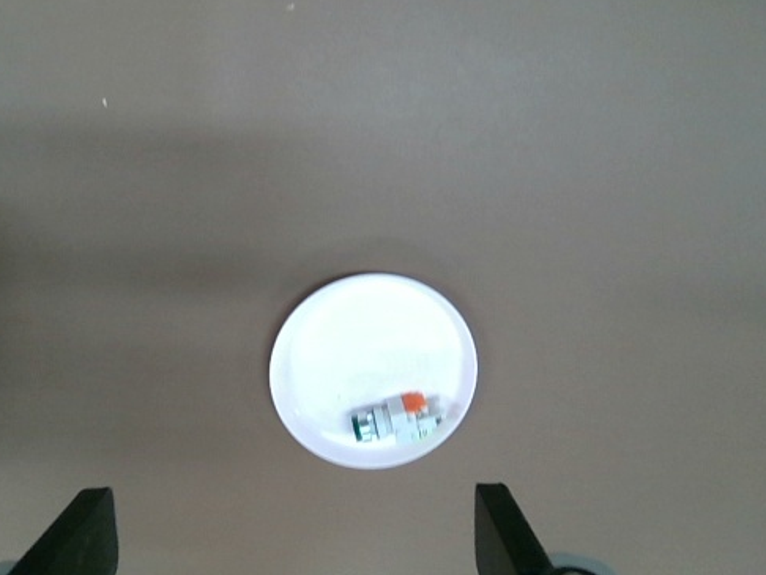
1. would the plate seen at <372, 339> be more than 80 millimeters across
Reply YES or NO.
YES.
